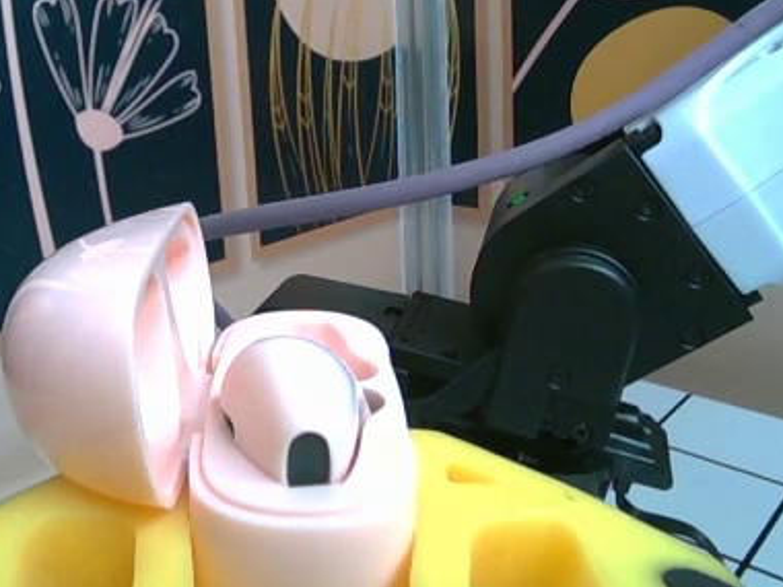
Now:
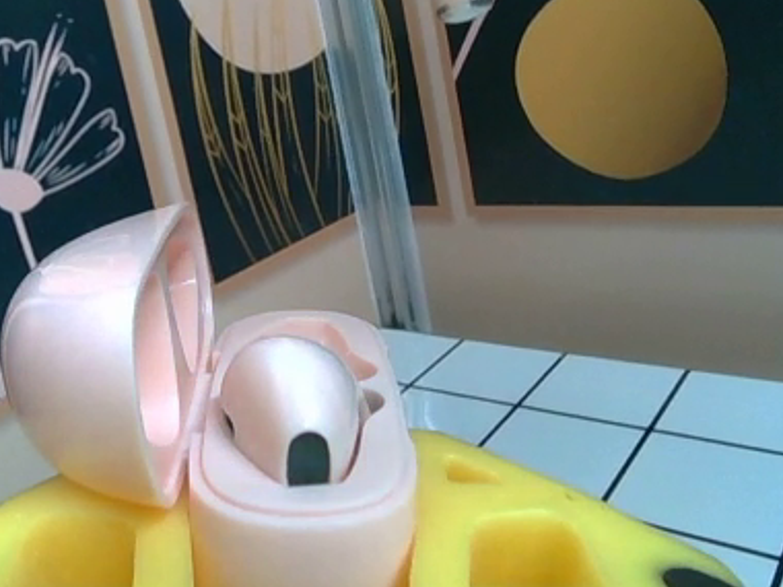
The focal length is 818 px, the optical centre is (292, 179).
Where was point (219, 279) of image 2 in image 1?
[266, 243]
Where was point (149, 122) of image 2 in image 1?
[225, 88]
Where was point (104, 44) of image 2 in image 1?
[196, 10]
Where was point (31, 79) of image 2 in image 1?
[128, 32]
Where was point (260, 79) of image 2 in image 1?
[331, 64]
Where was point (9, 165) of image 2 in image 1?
[97, 107]
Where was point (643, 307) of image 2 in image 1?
hidden
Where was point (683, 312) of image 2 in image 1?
hidden
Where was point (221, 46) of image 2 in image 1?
[300, 28]
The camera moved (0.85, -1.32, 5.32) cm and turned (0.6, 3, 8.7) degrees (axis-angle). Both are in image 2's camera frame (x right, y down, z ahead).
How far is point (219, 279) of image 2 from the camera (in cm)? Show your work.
In image 1: (266, 243)
Lens distortion: small
Corrected for the turn = (266, 243) rotated by (-0.6, -3, -8.7) degrees = (234, 258)
Parallax in y = 258 - 279 = -21 px
Pixels from centre = 258 - 179 = 79 px
Depth = (focal length * move down - pixels from centre * move ahead) / parallax = (818 * (-1.32) - 79 * 5.32) / (-21) = (-1079.76 - 420.28) / (-21) = -1500.04 / (-21) = 71.4 cm
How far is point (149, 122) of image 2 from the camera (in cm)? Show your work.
In image 1: (225, 88)
Lens distortion: small
Corrected for the turn = (225, 88) rotated by (-0.6, -3, -8.7) degrees = (169, 111)
Parallax in x = 169 - 149 = 20 px
Pixels from centre = 169 - 292 = -123 px
Depth = (focal length * move right - pixels from centre * move ahead) / parallax = (818 * 0.85 - (-123) * 5.32) / 20 = (695.3 - (-654.36)) / 20 = 1349.66 / 20 = 67.5 cm
